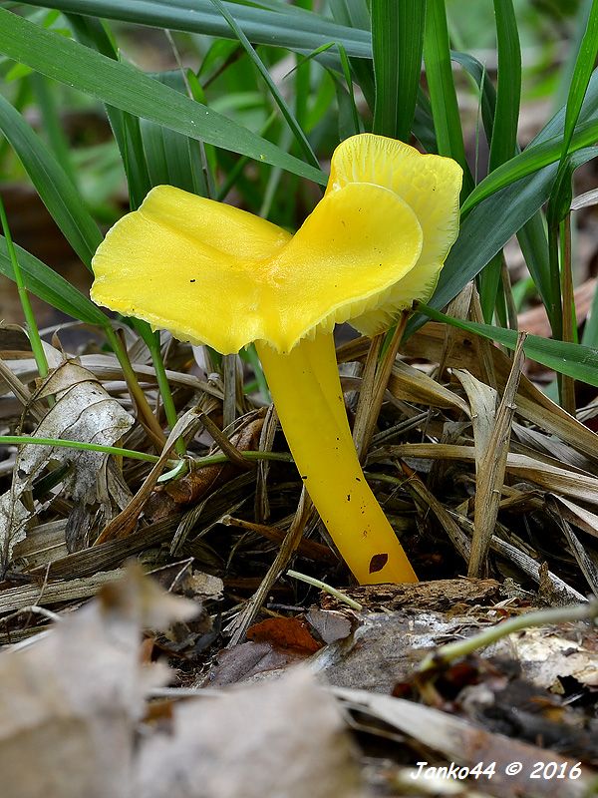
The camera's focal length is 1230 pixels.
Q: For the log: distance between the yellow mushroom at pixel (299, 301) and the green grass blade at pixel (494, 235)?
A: 5.1 centimeters
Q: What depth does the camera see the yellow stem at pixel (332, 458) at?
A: 20.4 centimeters
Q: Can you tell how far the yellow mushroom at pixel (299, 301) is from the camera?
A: 18.4 centimeters
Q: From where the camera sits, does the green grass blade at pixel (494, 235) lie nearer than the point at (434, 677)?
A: no
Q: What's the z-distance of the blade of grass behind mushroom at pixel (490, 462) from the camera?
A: 21.0 centimeters
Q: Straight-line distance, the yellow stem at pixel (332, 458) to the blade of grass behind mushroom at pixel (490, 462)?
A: 2.8 centimeters
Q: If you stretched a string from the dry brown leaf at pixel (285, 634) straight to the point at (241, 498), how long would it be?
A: 4.3 centimeters
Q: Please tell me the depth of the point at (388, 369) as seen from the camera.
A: 22.5 centimeters
